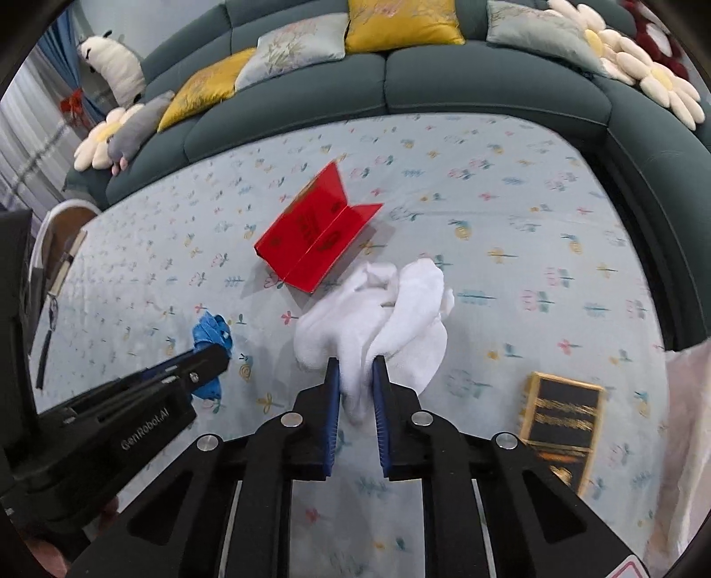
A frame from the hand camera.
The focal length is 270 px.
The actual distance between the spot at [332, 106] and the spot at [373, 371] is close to 28.8 in.
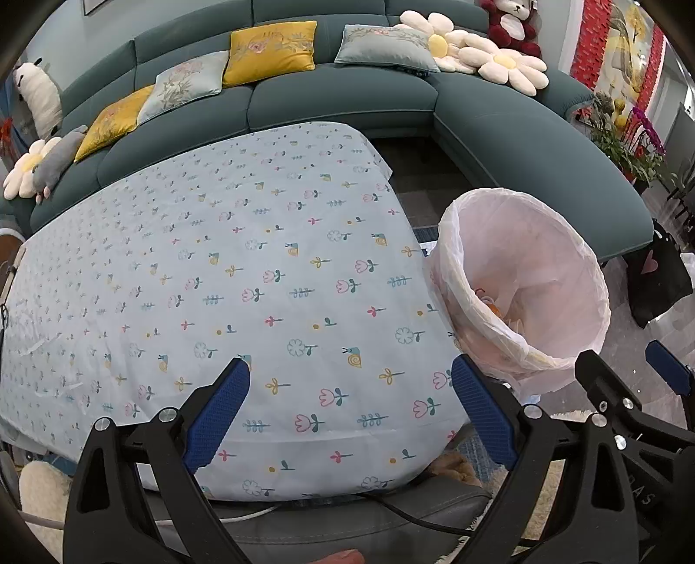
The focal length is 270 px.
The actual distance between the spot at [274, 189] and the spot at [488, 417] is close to 14.2 in.
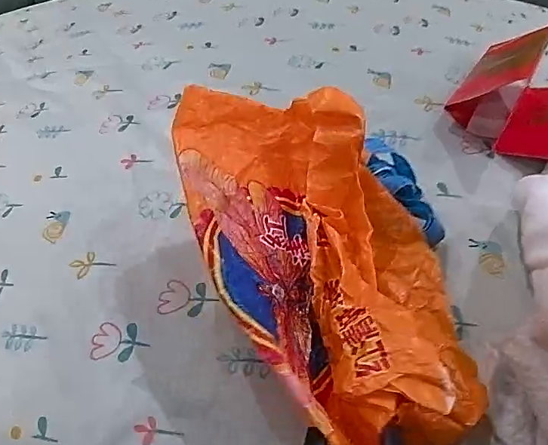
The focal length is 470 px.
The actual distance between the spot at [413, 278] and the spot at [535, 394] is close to 2.1 in.
